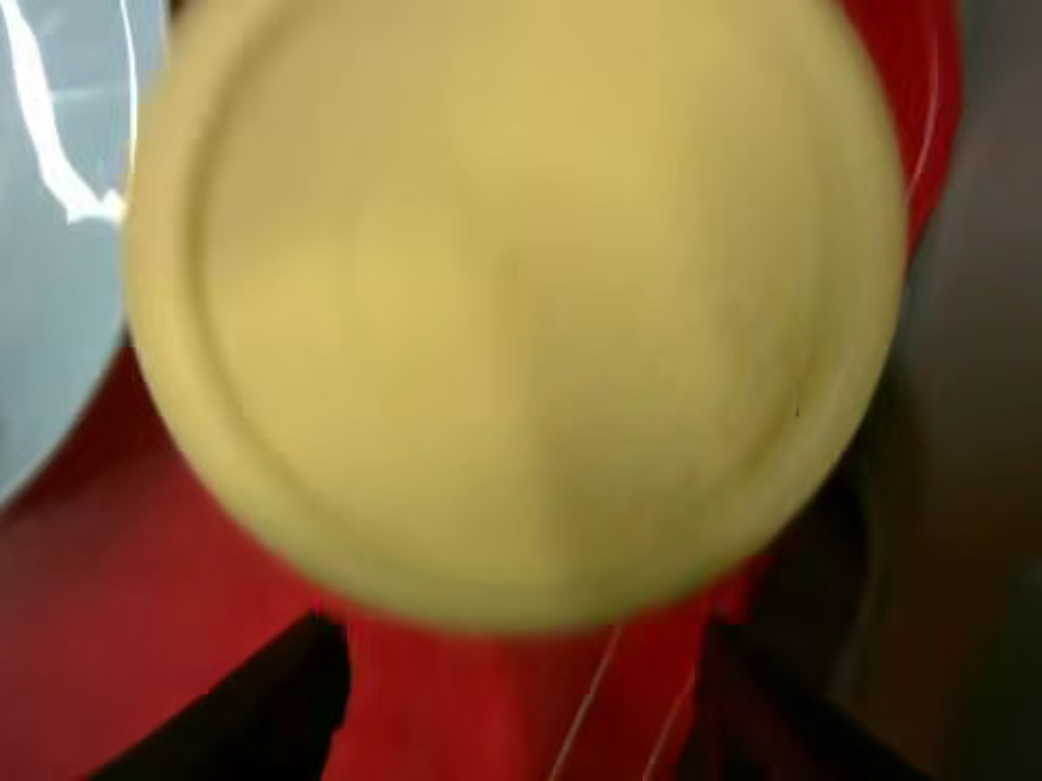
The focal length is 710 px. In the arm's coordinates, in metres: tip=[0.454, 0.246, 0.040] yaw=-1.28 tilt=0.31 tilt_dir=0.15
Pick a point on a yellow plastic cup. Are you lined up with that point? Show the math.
Yellow plastic cup: at (517, 224)
Going straight down, the gripper lands at: (512, 637)
Gap right in the image: about 0.000 m
Gap up in the image: about 0.056 m
Image right, in the arm's axes = (cos(yaw), sin(yaw)) = (cos(-1.28), sin(-1.28)) = (0.287, -0.958)
Image up, in the arm's axes = (-sin(yaw), cos(yaw)) = (0.958, 0.287)
Move = gap right * image right + gap up * image up = 0.000 * (0.287, -0.958) + 0.056 * (0.958, 0.287) = (0.054, 0.016) m
New position = tip + move = (0.454, 0.246) + (0.054, 0.016) = (0.508, 0.262) m
Length of the move = sqrt(0.054^2 + 0.016^2) = 0.056 m
Lined up (within 0.02 m)? 0.056 >= 0.02, so no
